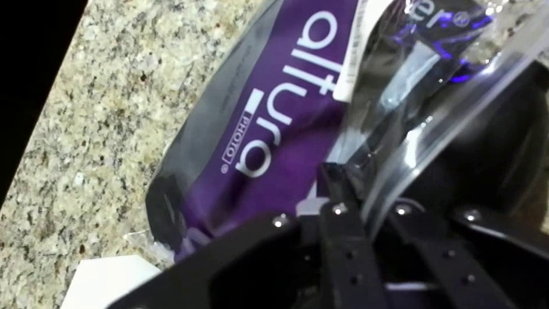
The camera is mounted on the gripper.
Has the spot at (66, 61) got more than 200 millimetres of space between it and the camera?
yes
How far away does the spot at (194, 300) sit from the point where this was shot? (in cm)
9 centimetres
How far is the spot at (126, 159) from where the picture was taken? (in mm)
281 millimetres
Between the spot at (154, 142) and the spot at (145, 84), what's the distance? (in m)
0.04 metres
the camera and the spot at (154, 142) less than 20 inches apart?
yes
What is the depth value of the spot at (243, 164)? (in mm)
188 millimetres
